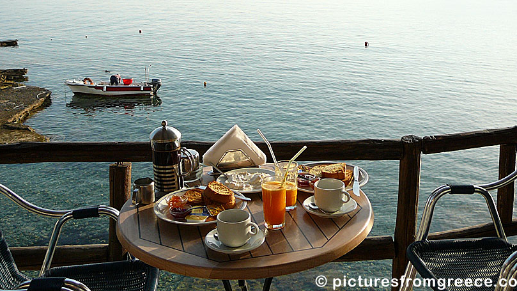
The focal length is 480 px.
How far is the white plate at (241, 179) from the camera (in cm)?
228.5
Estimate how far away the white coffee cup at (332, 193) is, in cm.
184.6
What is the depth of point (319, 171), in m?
2.23
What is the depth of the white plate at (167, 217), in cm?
190.9
